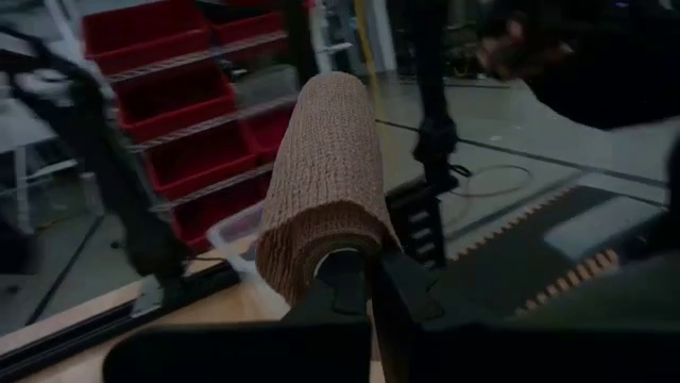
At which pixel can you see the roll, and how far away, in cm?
(323,169), 11.0 cm

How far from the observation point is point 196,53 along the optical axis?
1733mm

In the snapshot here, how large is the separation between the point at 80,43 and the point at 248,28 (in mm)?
788

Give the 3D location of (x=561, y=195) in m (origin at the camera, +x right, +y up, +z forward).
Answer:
(1.294, -0.003, 2.011)

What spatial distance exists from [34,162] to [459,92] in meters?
5.707

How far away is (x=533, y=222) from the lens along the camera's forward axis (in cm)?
184.1

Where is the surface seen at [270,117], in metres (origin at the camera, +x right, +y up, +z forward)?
(-0.436, 0.468, 2.090)

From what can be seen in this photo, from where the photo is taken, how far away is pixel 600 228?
0.725 m

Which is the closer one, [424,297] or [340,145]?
[424,297]

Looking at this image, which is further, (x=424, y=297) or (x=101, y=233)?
(x=101, y=233)

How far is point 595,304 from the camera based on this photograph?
57.0 centimetres

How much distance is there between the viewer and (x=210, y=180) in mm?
1917

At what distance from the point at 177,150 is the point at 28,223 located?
3768mm

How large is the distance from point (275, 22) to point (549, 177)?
1.960 metres

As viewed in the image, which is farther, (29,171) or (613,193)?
(29,171)

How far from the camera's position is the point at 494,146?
296.0cm

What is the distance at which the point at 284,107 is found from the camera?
2.121 metres

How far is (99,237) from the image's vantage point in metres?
3.436
